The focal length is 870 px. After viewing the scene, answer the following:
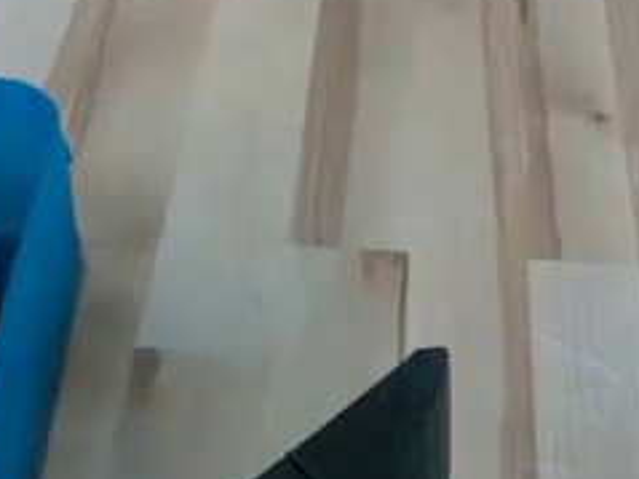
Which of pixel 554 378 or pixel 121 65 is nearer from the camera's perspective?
pixel 554 378

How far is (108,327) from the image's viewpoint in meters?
0.30

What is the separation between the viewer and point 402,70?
36.5 centimetres

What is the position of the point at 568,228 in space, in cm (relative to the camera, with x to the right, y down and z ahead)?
(9.5, -0.4, 32.0)

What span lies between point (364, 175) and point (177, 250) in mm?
74

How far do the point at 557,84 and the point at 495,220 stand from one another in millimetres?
80

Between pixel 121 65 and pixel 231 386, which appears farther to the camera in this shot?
pixel 121 65

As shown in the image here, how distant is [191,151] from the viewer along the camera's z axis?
343 millimetres

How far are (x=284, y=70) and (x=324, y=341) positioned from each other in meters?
0.13

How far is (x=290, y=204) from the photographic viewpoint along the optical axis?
327 mm

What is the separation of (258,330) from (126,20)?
159 mm

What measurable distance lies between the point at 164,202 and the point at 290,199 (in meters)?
0.04

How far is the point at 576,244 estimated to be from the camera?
0.32 metres

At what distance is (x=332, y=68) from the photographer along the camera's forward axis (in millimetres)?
366

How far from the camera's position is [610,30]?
379 mm

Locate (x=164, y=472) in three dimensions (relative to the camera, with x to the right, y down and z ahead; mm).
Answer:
(-45, 70, 273)

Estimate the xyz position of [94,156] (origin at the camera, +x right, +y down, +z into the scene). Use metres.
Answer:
(-0.081, -0.031, 0.341)

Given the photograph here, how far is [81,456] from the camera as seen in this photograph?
0.908ft

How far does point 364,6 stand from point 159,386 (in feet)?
0.63

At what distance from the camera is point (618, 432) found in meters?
0.27

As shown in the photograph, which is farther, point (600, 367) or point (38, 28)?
point (38, 28)
